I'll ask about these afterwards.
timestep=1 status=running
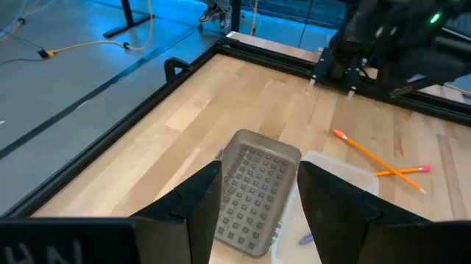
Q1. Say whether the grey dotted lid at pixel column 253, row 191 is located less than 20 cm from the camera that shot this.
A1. No.

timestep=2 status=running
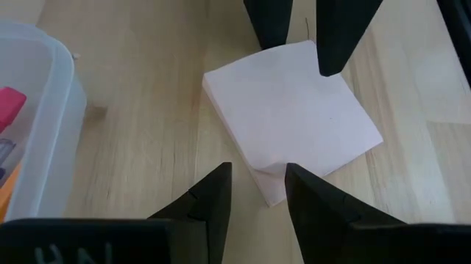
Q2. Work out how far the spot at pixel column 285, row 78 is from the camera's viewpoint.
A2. 14.5 cm.

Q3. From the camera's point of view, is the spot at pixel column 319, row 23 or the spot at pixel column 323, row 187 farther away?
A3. The spot at pixel column 319, row 23.

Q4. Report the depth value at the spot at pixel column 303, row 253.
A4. 8.6 cm.

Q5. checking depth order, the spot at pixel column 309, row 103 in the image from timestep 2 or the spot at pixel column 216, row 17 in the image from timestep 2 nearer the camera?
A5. The spot at pixel column 309, row 103 in the image from timestep 2.

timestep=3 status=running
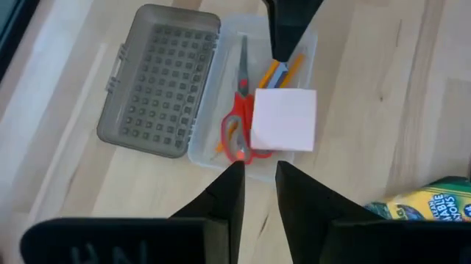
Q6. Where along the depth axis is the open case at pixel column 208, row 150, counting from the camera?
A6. 34.3 cm.

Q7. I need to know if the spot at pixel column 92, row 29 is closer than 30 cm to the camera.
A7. No.

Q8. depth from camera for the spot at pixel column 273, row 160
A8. 33.0 cm.

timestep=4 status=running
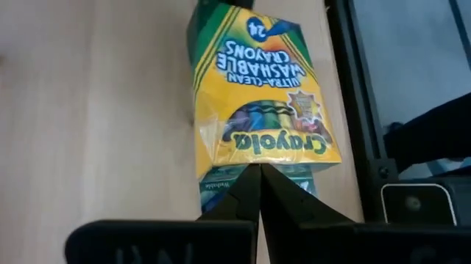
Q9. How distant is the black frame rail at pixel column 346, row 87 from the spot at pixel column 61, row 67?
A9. 22.1 cm.

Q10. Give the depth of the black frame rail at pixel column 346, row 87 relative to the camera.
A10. 21.1 cm.

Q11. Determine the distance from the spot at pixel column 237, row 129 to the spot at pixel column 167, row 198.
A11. 7.3 cm.

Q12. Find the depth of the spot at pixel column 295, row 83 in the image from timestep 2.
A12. 14.5 cm.

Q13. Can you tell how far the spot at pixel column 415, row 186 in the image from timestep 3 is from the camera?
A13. 31.1 cm.

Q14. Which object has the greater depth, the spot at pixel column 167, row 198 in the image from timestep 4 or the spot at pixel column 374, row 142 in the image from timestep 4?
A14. The spot at pixel column 374, row 142 in the image from timestep 4.

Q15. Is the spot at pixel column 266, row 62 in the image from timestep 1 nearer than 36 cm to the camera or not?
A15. No.

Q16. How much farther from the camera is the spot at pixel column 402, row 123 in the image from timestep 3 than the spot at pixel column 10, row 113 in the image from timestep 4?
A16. 18.4 cm.

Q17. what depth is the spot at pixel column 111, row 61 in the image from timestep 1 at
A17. 243.1 cm.

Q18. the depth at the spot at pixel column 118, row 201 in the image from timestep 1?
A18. 38.9 cm.

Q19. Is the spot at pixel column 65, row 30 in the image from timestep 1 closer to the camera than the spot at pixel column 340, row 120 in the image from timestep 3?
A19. No.

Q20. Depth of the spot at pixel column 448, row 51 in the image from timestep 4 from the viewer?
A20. 130.9 cm.

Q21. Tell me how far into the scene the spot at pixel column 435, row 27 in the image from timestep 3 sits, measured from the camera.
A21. 35.3 cm.

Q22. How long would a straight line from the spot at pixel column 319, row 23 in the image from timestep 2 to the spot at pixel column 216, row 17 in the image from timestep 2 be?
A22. 8.5 cm.

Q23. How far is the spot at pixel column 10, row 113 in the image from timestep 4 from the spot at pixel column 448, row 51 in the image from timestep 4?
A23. 181.0 cm.

